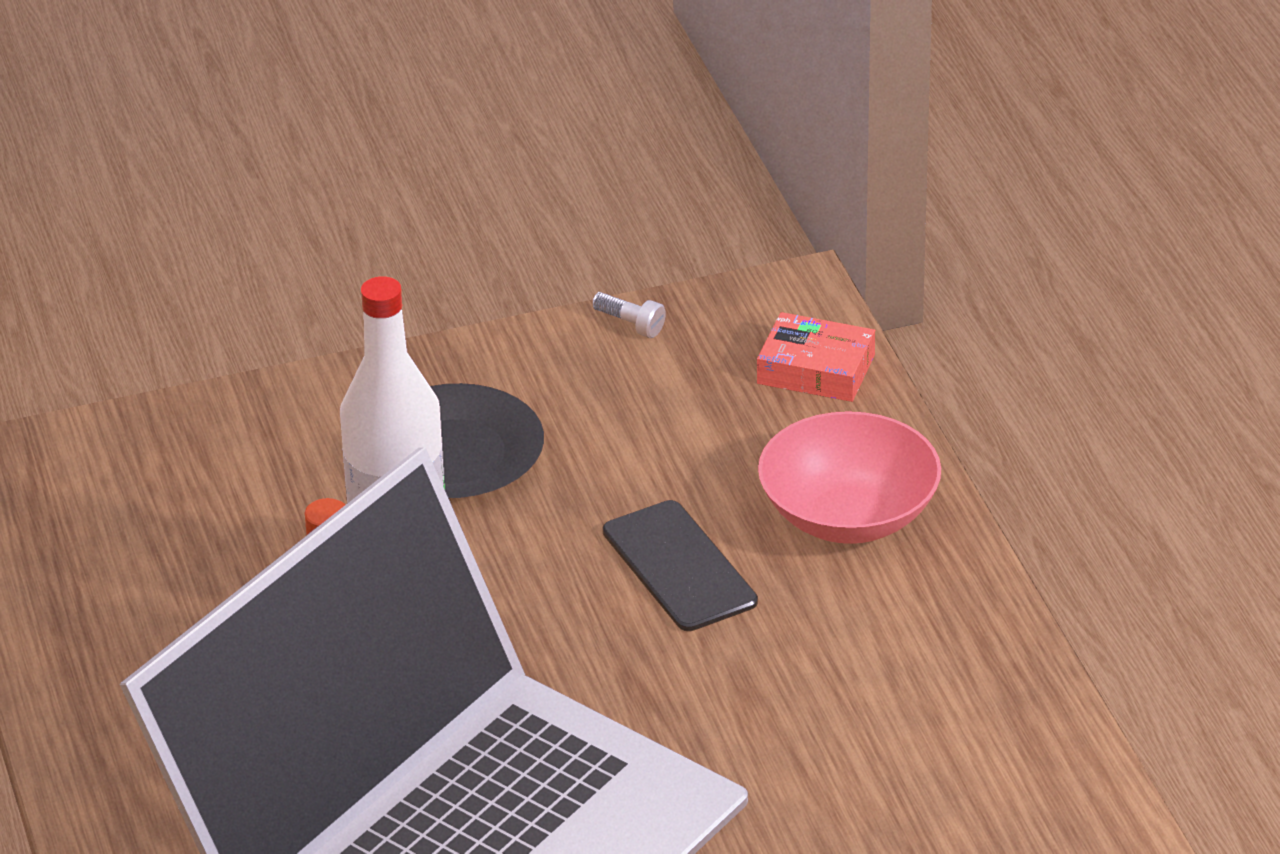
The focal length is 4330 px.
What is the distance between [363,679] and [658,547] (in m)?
0.33

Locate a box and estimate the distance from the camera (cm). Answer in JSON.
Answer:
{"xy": [816, 356], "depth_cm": 360.4}

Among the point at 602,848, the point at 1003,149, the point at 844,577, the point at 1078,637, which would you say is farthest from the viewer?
the point at 1003,149

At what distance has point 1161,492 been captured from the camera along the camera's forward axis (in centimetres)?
464.2

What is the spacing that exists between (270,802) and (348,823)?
3.07 inches

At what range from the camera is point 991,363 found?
4.82m

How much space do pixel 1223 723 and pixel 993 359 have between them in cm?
63.1

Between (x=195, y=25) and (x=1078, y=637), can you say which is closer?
(x=1078, y=637)

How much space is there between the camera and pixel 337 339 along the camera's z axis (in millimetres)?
4879

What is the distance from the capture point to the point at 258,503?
3.51 meters

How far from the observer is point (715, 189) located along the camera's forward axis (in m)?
5.09

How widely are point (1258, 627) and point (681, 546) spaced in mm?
1193

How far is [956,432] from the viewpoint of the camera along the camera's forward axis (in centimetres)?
472.9

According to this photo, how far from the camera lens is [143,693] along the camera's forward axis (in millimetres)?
3067

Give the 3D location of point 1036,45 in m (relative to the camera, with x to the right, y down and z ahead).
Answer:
(0.486, -0.468, 5.313)

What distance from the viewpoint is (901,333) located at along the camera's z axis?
486.8 cm

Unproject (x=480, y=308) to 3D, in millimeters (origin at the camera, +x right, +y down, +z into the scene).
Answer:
(-181, -135, 4919)

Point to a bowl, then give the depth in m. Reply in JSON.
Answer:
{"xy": [849, 475], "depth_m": 3.516}

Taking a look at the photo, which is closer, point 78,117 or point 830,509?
point 830,509
